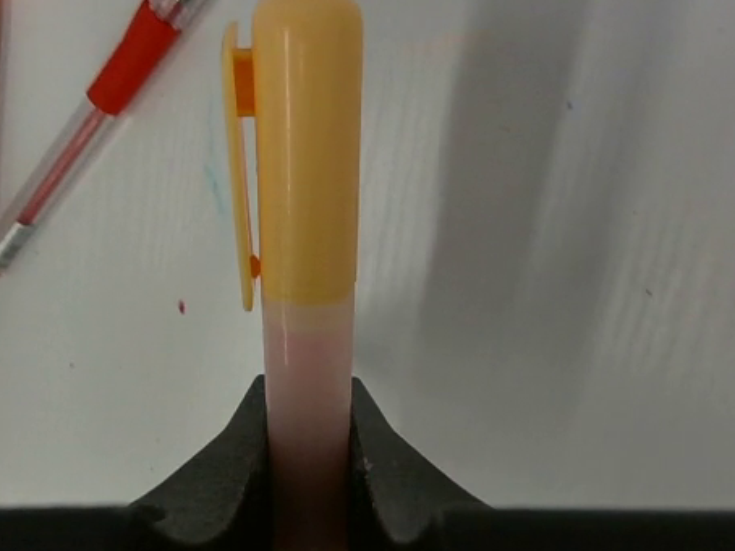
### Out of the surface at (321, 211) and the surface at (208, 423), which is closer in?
The surface at (321, 211).

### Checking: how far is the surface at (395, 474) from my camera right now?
9.0 cm.

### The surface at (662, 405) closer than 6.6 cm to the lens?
No.

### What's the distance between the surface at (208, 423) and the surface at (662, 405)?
12.0 cm.

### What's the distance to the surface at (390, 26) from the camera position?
14.6 cm.

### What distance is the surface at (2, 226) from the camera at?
19.1 cm.

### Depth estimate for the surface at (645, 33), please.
13.3 cm.

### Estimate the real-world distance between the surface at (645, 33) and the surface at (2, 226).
18.3 cm.

